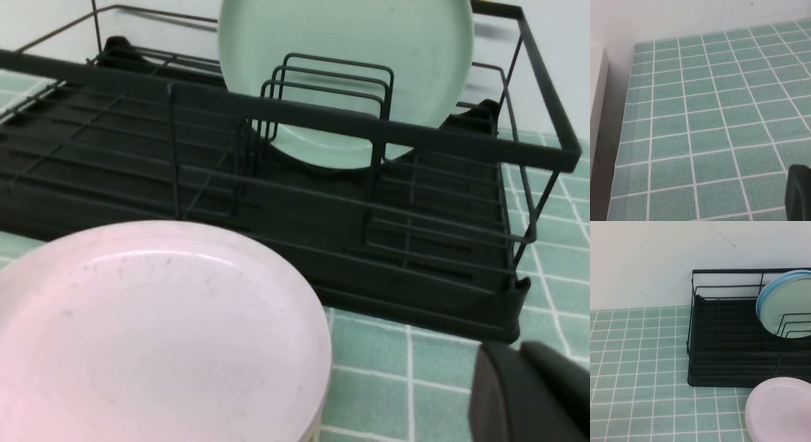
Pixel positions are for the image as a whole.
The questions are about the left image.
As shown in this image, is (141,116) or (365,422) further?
(141,116)

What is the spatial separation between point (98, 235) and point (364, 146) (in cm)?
22.9

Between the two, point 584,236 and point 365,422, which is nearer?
point 365,422

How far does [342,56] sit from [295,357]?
0.863 ft

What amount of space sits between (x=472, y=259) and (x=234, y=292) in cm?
17.1

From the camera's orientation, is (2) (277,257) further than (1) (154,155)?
No

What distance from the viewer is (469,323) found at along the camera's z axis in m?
0.334

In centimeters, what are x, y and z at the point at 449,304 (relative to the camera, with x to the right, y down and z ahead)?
(10.0, 4.8, 34.6)

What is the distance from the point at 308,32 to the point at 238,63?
0.062 m

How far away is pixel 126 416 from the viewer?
265 mm

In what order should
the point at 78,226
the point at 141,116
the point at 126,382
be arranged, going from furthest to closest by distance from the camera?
the point at 141,116 > the point at 78,226 > the point at 126,382

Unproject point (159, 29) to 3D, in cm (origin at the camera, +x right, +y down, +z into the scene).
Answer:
(-13.8, -21.4, 60.5)

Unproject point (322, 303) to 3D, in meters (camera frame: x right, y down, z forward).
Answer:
(0.022, 0.048, 0.348)

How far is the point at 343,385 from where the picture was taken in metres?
0.301

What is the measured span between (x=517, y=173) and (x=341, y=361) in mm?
273

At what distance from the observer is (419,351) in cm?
32.4

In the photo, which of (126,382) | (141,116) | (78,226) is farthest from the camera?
(141,116)

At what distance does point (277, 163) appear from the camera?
465mm

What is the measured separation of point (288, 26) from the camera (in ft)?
1.456

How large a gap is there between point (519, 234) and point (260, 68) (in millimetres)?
242

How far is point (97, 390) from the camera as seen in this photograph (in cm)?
27.4

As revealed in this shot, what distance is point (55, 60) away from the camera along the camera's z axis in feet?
1.002

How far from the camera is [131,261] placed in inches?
13.16
